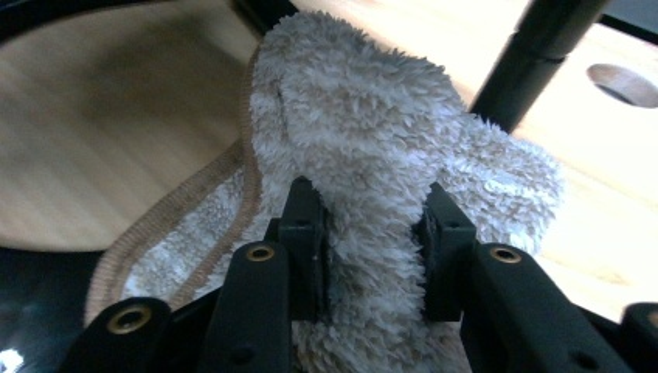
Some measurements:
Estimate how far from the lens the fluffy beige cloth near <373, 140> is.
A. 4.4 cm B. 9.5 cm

B

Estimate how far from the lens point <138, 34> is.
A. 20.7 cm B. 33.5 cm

A

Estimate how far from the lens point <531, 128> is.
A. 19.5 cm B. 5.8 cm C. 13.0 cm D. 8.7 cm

A

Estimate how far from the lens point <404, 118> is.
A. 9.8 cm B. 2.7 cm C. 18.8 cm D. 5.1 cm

A

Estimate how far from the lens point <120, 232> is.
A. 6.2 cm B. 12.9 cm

B

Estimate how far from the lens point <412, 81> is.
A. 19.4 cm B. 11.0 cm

B

